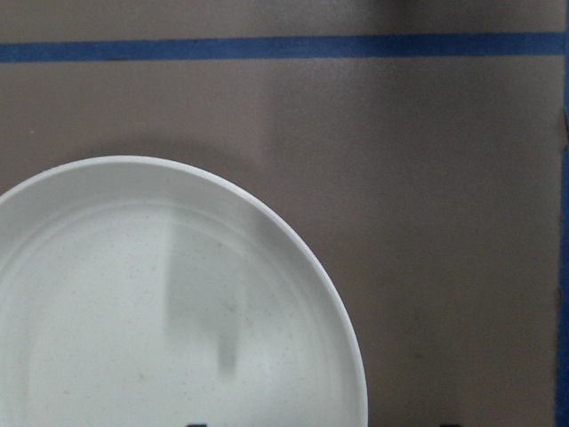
Question: Judge whether point <250, 56> lies more than 30 cm away from the camera. Write 1 for yes and 0 for no.
Answer: 0

Question: Tell me the distance between the camera and point <339, 270>. Measure in centimeters.
Answer: Maybe 19.5 cm.

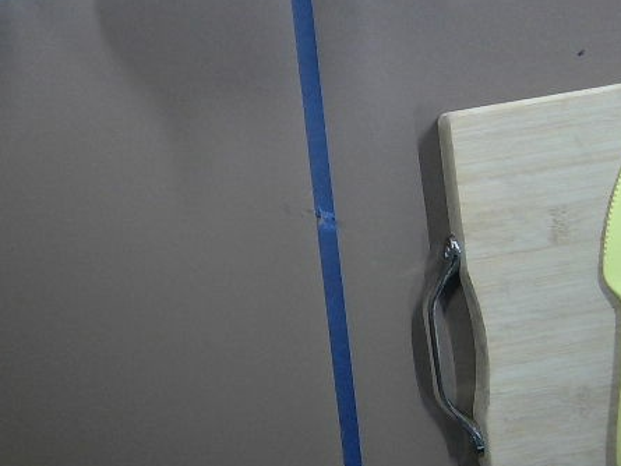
Question: Judge whether point <459, 134> lies more than 20 cm away from the camera. Write 1 for yes and 0 for no.
Answer: 1

Question: Tell me the distance between the camera and point <544, 119>. Measure in centimeters.
Answer: Maybe 31.9 cm.

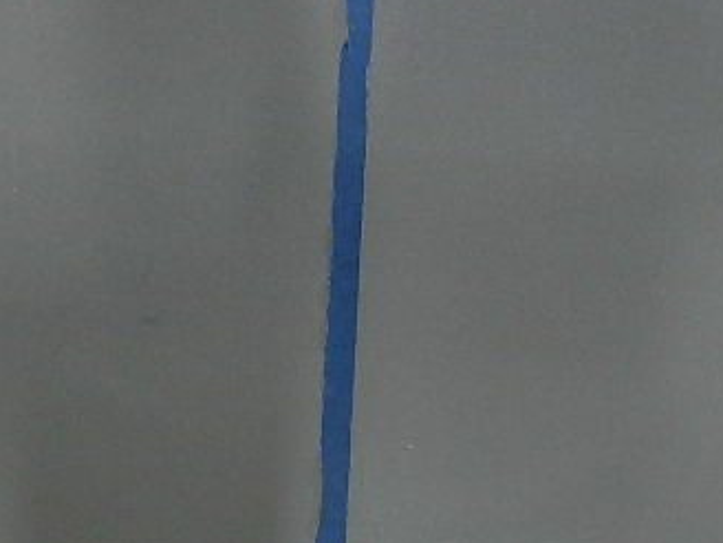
Question: Judge whether point <124, 354> lies more than 20 cm away from the camera. Write 1 for yes and 0 for no.
Answer: 1

Question: Tell me the distance between the camera and point <375, 416>. Measure in centimeters.
Answer: Maybe 33.2 cm.

